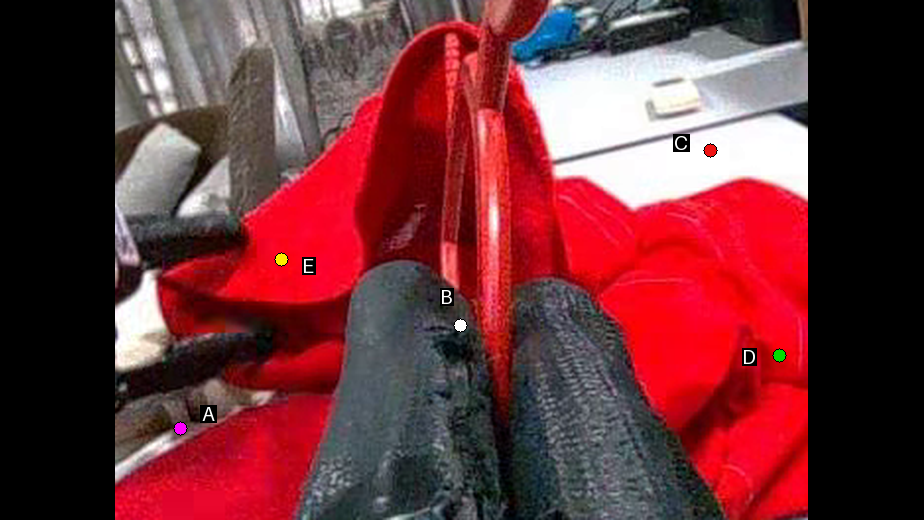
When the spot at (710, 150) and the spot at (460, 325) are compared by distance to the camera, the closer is the spot at (460, 325).
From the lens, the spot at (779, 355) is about 11.5 inches away.
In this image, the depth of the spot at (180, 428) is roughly 11.8 inches.
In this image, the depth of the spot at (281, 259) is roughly 11.5 inches.
